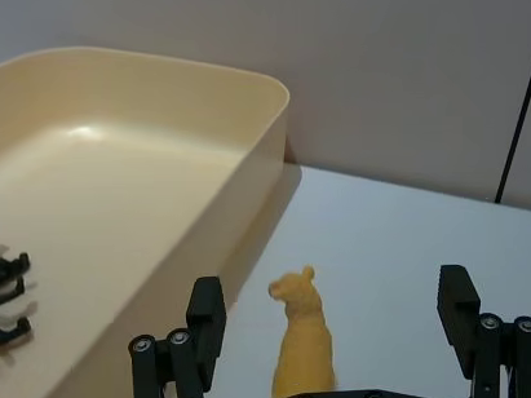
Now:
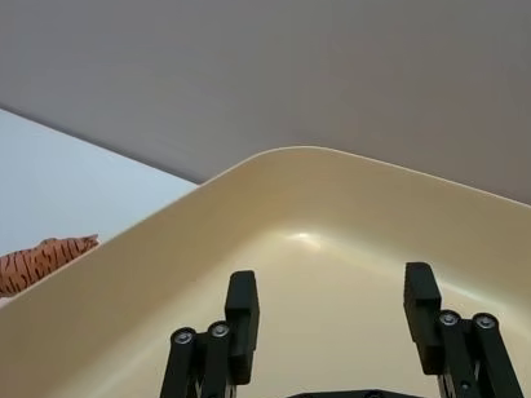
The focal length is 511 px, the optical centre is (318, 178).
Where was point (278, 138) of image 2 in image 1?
[48, 47]
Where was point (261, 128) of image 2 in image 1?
[31, 39]
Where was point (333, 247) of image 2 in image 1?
[111, 135]
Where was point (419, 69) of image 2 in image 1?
out of view
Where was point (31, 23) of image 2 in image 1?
out of view
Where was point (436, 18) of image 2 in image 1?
out of view
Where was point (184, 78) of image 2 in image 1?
out of view
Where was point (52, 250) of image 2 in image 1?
out of view
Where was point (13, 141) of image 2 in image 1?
out of view
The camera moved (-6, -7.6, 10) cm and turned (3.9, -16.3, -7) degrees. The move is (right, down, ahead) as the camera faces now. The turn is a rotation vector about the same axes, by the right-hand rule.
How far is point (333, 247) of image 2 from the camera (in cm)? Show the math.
Match in image 1: (111, 135)
Lens distortion: small
Without the rotation = (111, 135) rotated by (-3.9, 16.3, 7) degrees = (271, 157)
Disparity in y = 157 - 247 = -90 px
Pixels from centre = 157 - 178 = -21 px
Depth = (focal length · move down - pixels from centre · move ahead) / disparity = (511 · (-7.6) - (-21) · 10) / (-90) = (-3883.6 - (-210)) / (-90) = -3673.6 / (-90) = 40.8 cm
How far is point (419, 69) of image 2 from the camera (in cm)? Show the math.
Match in image 1: out of view, so can't triangulate
Depth by eye ≈ 32.7 cm
